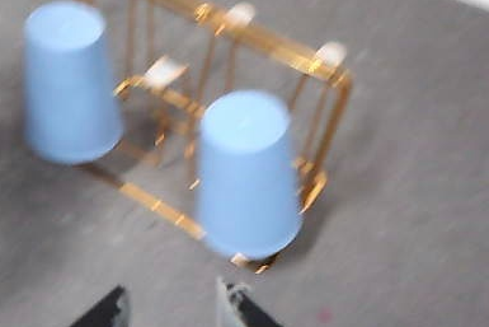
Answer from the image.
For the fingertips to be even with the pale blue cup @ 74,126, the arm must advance 309 mm.
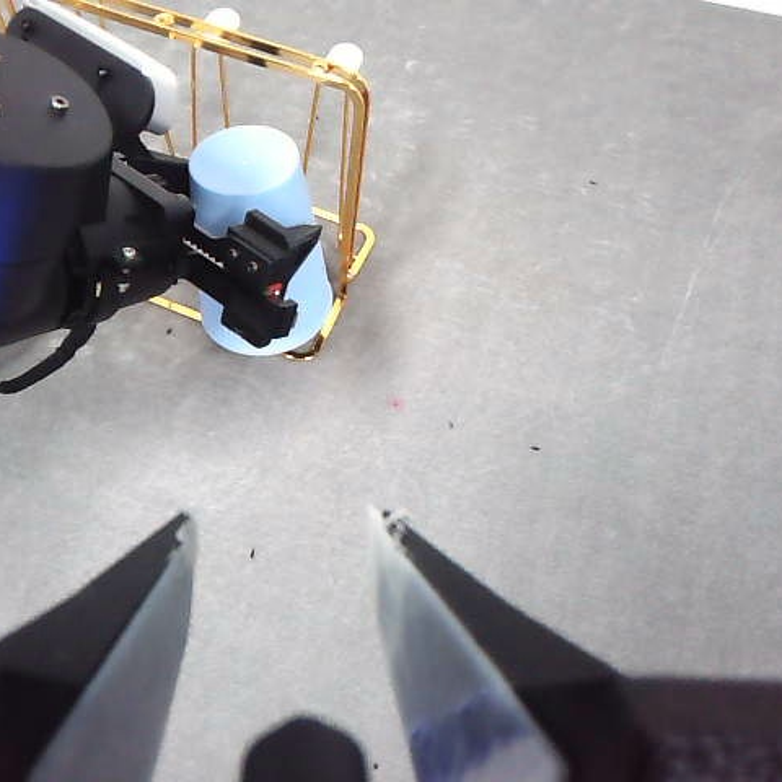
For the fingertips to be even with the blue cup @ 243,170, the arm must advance 258 mm.
